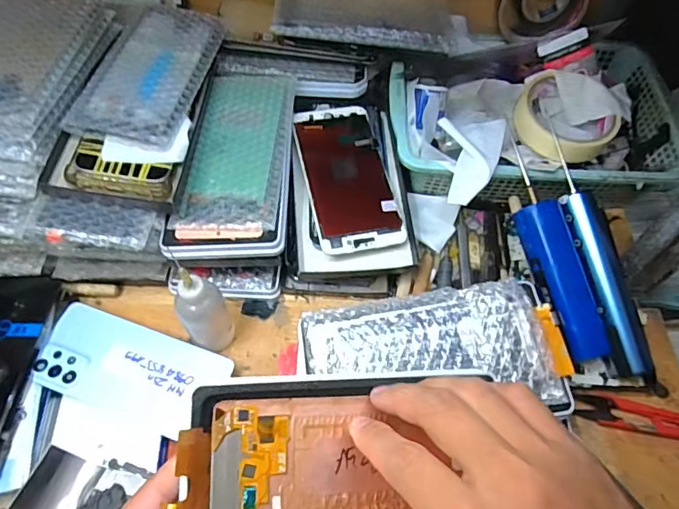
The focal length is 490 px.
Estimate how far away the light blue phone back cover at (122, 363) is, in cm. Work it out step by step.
Endpoints: (61, 314), (227, 380)
Physical span ~ 14.4 cm
Span in pixels = sqrt((227 - 61)**2 + (380 - 314)**2) = 179 px
Distance = focal length * physical span / span in pixels = 490 * 14.4 / 179 = 39.4 cm
